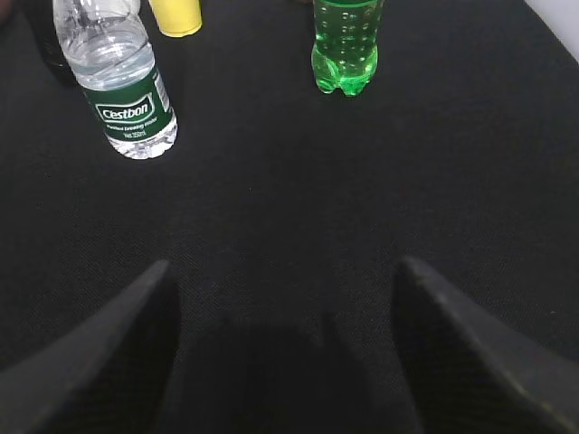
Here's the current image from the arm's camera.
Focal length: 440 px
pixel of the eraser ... eraser not visible
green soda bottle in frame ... yes
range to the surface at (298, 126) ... 35.3 cm
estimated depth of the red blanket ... not in frame
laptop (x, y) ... laptop not found
